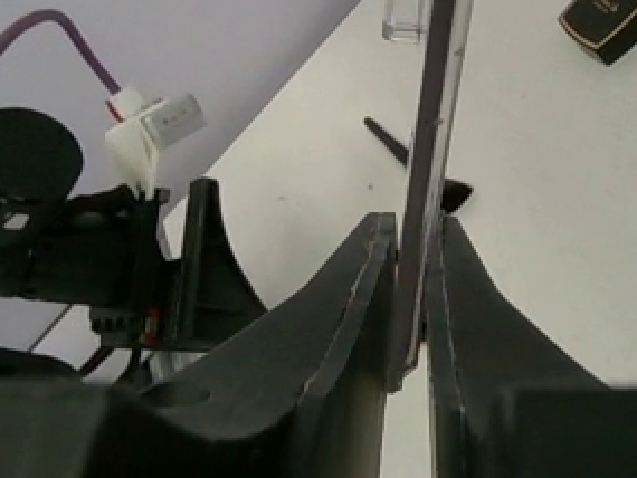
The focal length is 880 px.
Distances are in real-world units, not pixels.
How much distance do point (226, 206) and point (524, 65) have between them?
35.5 centimetres

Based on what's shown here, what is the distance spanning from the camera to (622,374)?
0.080 m

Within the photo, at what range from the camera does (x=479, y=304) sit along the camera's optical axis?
0.324 ft

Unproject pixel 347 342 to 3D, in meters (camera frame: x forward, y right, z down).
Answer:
(0.100, 0.003, 0.011)

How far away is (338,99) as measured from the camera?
0.834m

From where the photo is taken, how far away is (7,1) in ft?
2.746

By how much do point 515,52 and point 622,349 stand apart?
0.938 feet

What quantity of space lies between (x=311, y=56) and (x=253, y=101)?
86 millimetres

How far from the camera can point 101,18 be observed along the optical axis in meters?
0.869

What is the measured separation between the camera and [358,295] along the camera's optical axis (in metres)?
0.113

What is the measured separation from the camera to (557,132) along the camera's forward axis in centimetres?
58.7

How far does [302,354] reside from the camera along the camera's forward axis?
0.309ft

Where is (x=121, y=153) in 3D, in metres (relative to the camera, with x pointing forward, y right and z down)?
(0.568, -0.121, -0.055)

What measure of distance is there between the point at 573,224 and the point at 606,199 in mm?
26

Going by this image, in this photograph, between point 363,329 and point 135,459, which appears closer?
point 135,459

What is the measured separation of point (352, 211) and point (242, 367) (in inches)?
25.05

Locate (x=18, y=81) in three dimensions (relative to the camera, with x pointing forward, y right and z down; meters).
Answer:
(0.881, -0.286, -0.154)

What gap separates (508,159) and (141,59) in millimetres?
445

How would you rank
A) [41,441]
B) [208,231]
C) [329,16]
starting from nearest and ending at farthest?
[41,441] → [208,231] → [329,16]

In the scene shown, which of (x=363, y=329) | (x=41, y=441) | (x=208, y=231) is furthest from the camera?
(x=208, y=231)

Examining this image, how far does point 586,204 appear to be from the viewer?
21.13 inches

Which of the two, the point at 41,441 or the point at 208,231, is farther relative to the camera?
the point at 208,231

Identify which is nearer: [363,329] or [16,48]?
[363,329]
